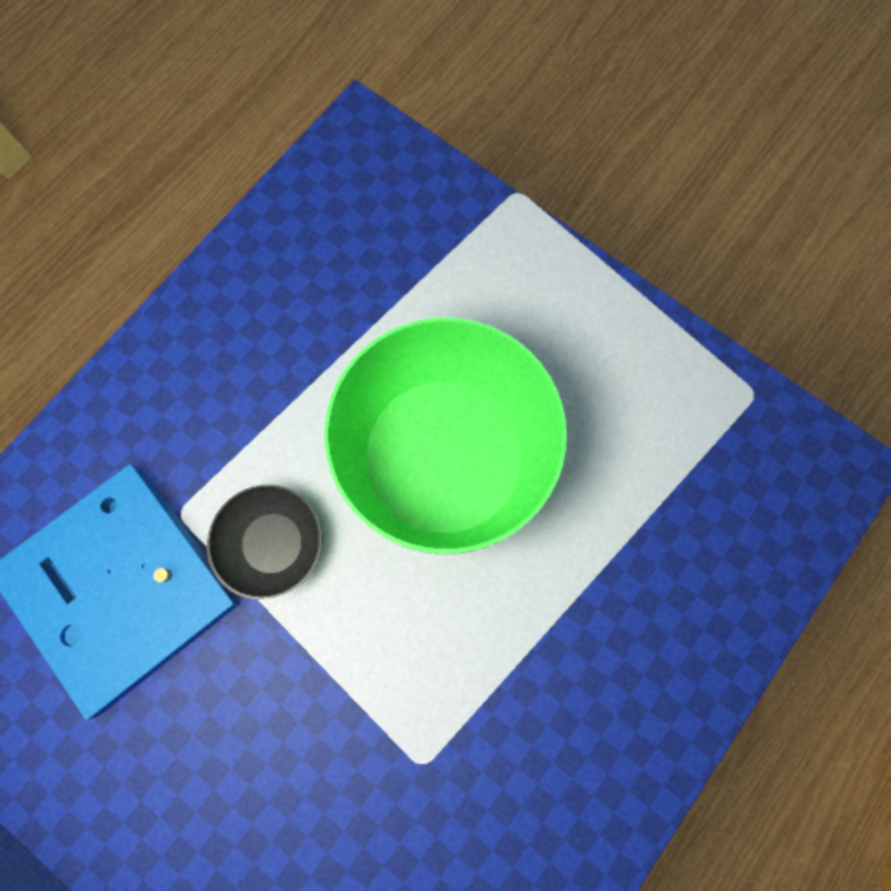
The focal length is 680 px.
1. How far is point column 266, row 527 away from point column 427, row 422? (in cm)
around 21.0 cm
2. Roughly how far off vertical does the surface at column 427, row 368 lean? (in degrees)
around 23 deg
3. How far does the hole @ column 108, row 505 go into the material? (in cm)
around 2.0 cm
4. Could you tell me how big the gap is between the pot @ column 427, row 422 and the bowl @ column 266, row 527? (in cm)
around 4.6 cm
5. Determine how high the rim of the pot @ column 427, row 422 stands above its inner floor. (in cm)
around 11.5 cm
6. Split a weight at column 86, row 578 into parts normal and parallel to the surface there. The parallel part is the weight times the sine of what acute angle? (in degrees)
around 0 deg
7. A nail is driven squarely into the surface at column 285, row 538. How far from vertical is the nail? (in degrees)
around 0 deg
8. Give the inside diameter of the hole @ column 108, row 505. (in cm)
around 1.7 cm
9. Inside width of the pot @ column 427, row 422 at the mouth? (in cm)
around 22.1 cm
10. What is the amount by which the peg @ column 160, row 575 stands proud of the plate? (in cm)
around 1.5 cm
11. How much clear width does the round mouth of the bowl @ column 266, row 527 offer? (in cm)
around 11.4 cm
